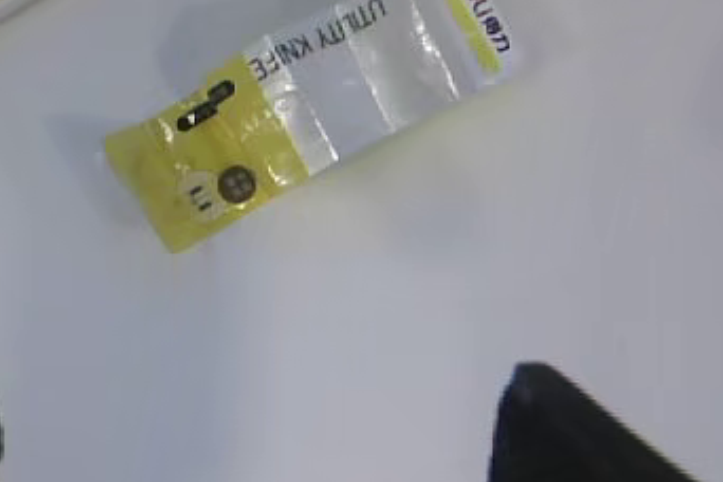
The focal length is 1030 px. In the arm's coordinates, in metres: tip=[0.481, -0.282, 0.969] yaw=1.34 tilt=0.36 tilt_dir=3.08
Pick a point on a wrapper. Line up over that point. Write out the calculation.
Wrapper: at (311, 94)
Spot straight below the gripper: (264, 225)
Error right in the picture: about 0.014 m
Error up in the picture: about 0.038 m
Picture right, in the arm's axes = (cos(yaw), sin(yaw)) = (cos(1.34), sin(1.34)) = (0.229, 0.973)
Picture up, in the arm's axes = (-sin(yaw), cos(yaw)) = (-0.973, 0.229)
Move = error right * picture right + error up * picture up = 0.014 * (0.229, 0.973) + 0.038 * (-0.973, 0.229) = (-0.034, 0.022) m
New position = tip + move = (0.481, -0.282) + (-0.034, 0.022) = (0.447, -0.260) m
Distance to move = sqrt((-0.034)^2 + 0.022^2) = 0.040 m
Lined up before the move (within 0.02 m)? 0.040 >= 0.02, so no
